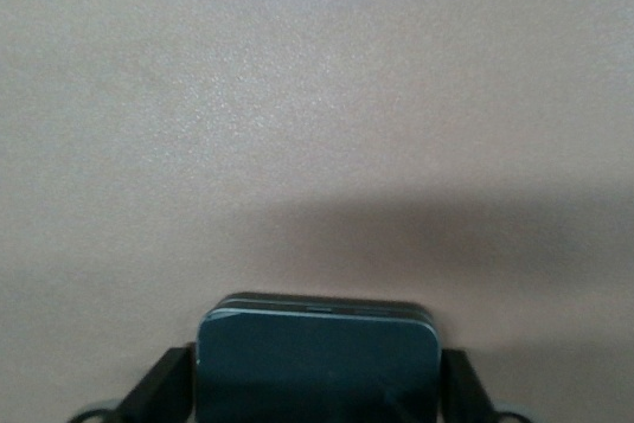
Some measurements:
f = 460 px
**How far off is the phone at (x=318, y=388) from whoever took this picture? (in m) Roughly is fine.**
0.13

